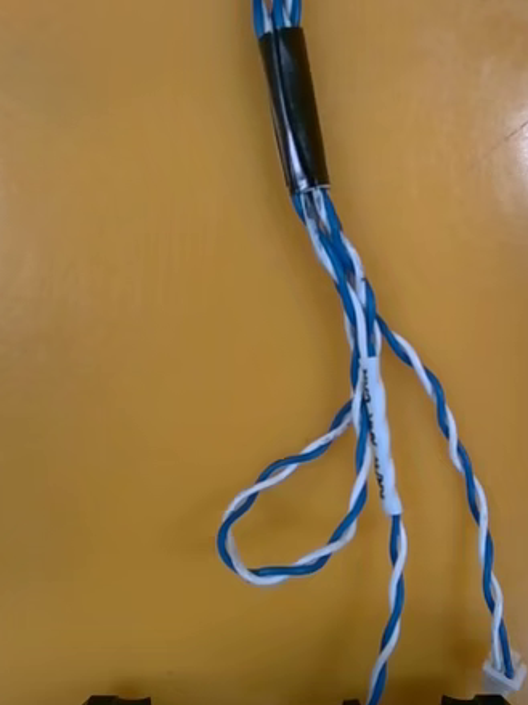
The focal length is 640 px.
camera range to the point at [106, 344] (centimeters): 9.2
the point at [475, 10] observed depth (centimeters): 8.6
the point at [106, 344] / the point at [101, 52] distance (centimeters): 3.8
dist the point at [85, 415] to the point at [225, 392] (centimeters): 2.1
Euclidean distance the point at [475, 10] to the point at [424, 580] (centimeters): 8.2
